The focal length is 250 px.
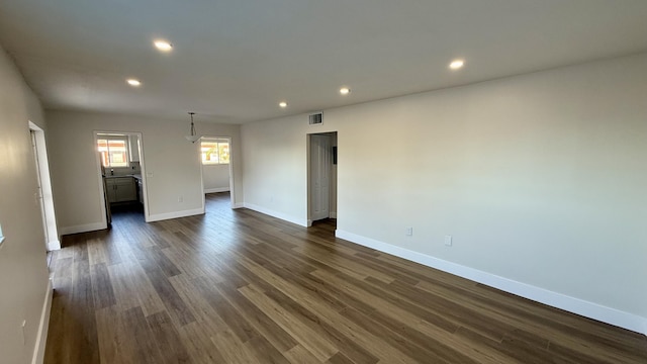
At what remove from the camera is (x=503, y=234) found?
120 inches

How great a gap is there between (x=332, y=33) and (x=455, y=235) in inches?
116

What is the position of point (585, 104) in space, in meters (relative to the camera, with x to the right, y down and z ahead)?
(2.56, -0.75, 2.48)

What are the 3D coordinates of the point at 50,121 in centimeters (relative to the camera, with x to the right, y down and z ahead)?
(-531, -117, 495)

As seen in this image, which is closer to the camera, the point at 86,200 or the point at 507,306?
the point at 507,306

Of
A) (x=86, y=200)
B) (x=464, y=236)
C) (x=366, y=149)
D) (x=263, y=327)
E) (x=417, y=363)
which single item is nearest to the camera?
(x=417, y=363)

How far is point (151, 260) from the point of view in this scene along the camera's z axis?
3.92 meters

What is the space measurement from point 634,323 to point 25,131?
6.33 metres

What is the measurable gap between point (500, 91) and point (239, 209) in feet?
21.9

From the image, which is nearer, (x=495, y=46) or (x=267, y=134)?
(x=495, y=46)

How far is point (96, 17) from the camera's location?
64.5 inches

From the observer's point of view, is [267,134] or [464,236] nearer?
[464,236]

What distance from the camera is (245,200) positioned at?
777 cm

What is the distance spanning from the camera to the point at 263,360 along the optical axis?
6.68 feet

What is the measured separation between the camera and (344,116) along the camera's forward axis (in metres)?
4.66

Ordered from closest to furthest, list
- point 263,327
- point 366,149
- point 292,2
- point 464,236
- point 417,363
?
point 292,2 < point 417,363 < point 263,327 < point 464,236 < point 366,149

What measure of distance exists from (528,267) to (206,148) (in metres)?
10.7

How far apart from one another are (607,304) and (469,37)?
2.88 meters

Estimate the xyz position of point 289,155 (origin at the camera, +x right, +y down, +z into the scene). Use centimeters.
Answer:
(-79, -63, 595)

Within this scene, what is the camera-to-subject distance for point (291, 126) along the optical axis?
582 centimetres

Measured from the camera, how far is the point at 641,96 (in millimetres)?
2248

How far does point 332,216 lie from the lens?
6.50 meters

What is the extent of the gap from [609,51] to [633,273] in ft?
6.63
